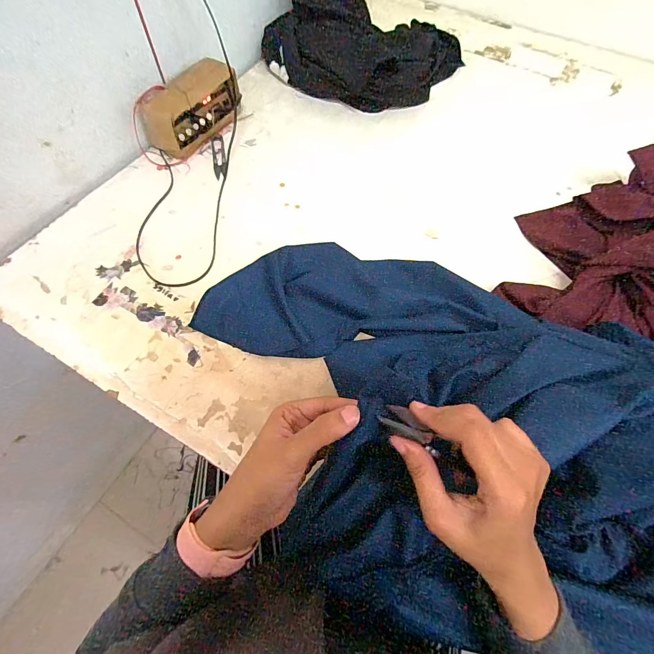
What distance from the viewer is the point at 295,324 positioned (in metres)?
0.469

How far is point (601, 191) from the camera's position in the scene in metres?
0.549

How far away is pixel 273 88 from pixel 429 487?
783 mm

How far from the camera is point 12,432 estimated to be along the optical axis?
0.687 meters

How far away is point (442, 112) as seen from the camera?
2.312 ft

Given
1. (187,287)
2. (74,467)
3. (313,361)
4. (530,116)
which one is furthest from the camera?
(74,467)

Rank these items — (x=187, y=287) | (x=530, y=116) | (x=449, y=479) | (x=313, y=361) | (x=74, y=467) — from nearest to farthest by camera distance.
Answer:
(x=449, y=479), (x=313, y=361), (x=187, y=287), (x=530, y=116), (x=74, y=467)

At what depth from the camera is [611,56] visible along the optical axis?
783 millimetres

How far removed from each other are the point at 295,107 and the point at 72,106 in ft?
1.237

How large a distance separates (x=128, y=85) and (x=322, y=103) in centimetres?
34.9

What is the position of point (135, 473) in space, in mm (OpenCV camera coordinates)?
(-593, 455, 1058)

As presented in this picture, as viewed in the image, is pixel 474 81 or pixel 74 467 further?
pixel 74 467

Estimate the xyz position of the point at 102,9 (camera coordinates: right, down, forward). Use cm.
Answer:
(-31.6, -44.8, 47.9)

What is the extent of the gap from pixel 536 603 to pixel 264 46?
0.961 metres

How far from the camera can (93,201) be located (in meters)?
0.561

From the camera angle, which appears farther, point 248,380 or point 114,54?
point 114,54

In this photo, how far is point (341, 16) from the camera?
0.736 m

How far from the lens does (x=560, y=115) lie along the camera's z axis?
0.711 meters

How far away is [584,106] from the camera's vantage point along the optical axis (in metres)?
0.727

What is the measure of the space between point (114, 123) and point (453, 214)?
0.580 meters

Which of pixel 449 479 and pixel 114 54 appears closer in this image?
pixel 449 479

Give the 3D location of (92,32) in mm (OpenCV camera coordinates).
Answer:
(-333, -417, 480)

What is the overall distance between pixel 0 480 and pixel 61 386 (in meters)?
0.212
